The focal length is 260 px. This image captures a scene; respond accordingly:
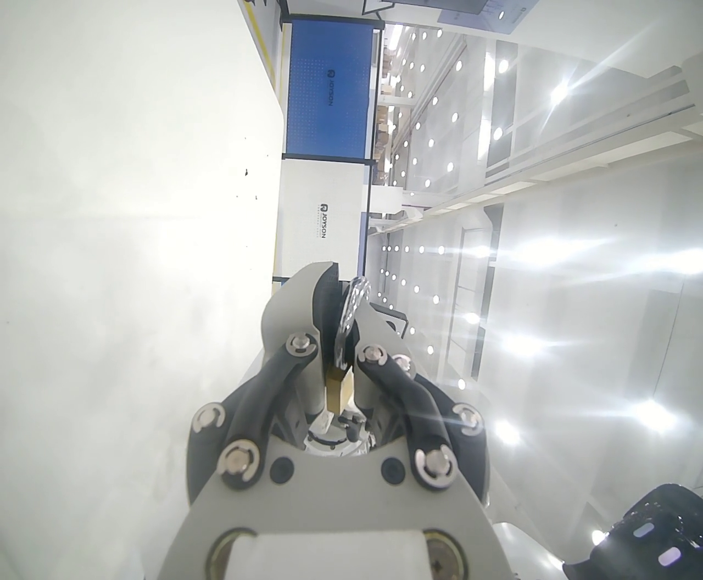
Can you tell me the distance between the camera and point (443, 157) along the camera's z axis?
563.2cm

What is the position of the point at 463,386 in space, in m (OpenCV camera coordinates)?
(2.559, 2.019, 5.416)

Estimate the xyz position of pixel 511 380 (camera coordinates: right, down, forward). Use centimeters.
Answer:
(295.1, 157.1, 444.7)

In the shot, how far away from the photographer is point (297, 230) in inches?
117.18

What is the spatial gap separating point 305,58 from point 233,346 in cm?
330.3

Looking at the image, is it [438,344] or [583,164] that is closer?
[583,164]

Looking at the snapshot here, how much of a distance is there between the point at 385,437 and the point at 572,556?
20.082 ft

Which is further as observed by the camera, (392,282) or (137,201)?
(392,282)

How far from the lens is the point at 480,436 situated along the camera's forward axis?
7.0 centimetres

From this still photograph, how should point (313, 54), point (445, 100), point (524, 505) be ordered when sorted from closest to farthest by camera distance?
point (313, 54), point (524, 505), point (445, 100)

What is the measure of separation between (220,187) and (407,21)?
3.299m

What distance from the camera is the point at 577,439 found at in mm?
3532

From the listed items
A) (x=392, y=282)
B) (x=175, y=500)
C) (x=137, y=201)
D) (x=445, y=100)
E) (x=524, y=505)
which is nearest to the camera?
(x=137, y=201)

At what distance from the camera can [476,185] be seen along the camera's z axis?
491.1 centimetres

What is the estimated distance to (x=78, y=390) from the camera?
0.509 ft

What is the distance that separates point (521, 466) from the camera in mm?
4152

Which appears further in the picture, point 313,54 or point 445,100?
point 445,100

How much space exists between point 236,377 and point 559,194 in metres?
5.205

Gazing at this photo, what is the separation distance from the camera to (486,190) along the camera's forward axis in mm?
4572

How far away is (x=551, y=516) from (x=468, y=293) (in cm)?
388.1

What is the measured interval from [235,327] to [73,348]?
0.989 ft

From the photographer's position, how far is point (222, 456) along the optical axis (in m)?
0.061

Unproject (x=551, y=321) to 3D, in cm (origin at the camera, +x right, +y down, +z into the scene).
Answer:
(324.8, 49.1, 392.0)
